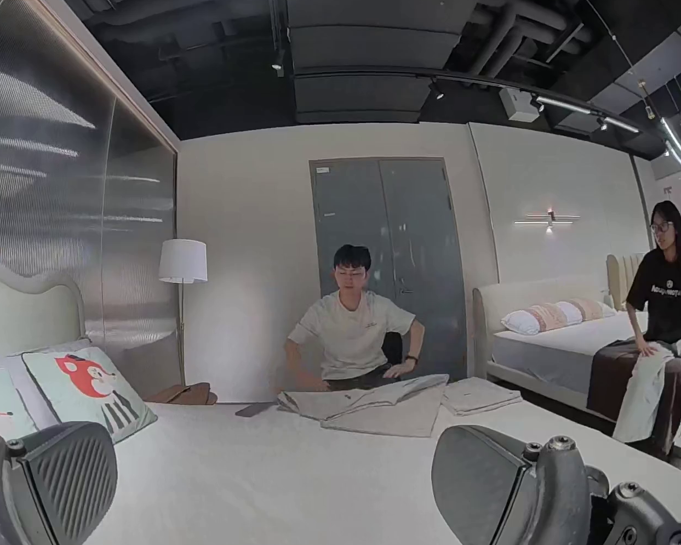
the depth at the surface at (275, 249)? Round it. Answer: 113in
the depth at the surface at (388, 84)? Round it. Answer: 99in
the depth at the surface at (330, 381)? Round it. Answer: 63in
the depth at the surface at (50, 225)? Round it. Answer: 42in
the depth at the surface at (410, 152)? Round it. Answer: 124in
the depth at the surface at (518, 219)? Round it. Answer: 126in
